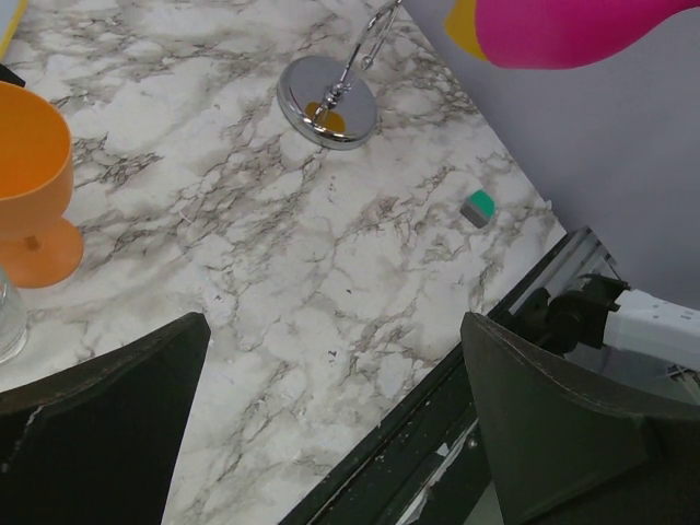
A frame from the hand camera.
If this photo were printed and then turned round through a half circle, which side would the orange goblet be on, left or right? -> right
Taking x to grow rightward, would the offset dx = x_centre - x_object for the orange goblet be positive or negative? -> positive
At a constant speed, which of the orange goblet or the marble would the camera reach later if heading straight for it? -> the marble
If a sonar at the camera pinged, whose echo would come back first, the marble or the orange goblet? -> the orange goblet
